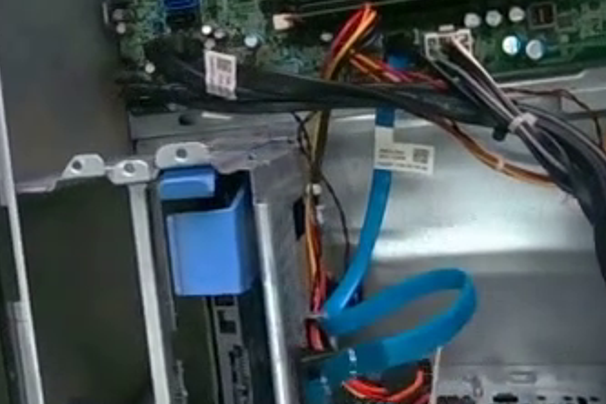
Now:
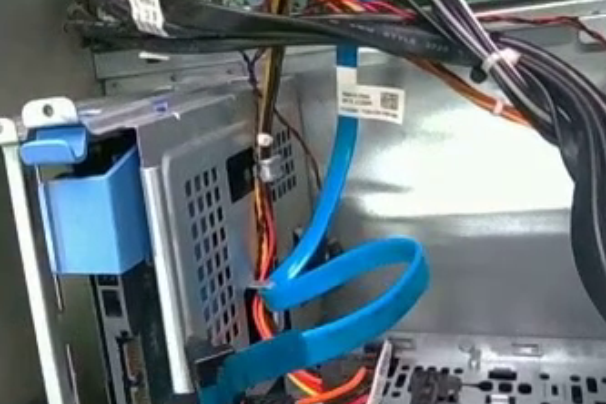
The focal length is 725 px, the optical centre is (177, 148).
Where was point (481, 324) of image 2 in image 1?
[478, 357]
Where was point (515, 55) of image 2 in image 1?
[533, 118]
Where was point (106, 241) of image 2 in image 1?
[228, 265]
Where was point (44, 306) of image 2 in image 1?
[160, 326]
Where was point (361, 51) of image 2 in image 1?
[396, 114]
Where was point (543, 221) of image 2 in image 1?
[534, 262]
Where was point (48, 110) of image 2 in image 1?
[181, 153]
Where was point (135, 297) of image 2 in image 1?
[249, 315]
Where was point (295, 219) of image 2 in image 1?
[329, 262]
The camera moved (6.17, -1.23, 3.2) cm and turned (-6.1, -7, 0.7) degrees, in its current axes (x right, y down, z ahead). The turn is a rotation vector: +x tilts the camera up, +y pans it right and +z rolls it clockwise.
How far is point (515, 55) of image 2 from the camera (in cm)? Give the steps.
Same point in image 1: (533, 118)
Lens distortion: small
With the camera's turn undone = (533, 118) rotated by (6.1, 7, -0.7) degrees = (654, 30)
Parallax in x = 654 - 515 = 139 px
Pixels from centre = 654 - 177 = 477 px
Depth = (focal length * move right - pixels from centre * move ahead) / parallax = (725 * 6.17 - 477 * 3.2) / 139 = (4473.25 - 1526.4) / 139 = 2946.85 / 139 = 21.2 cm
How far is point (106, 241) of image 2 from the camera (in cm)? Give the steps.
Same point in image 1: (228, 265)
Lens distortion: small
With the camera's turn undone = (228, 265) rotated by (6.1, 7, -0.7) degrees = (318, 187)
Parallax in x = 318 - 106 = 212 px
Pixels from centre = 318 - 177 = 141 px
Depth = (focal length * move right - pixels from centre * move ahead) / parallax = (725 * 6.17 - 141 * 3.2) / 212 = (4473.25 - 451.2) / 212 = 4022.05 / 212 = 19.0 cm
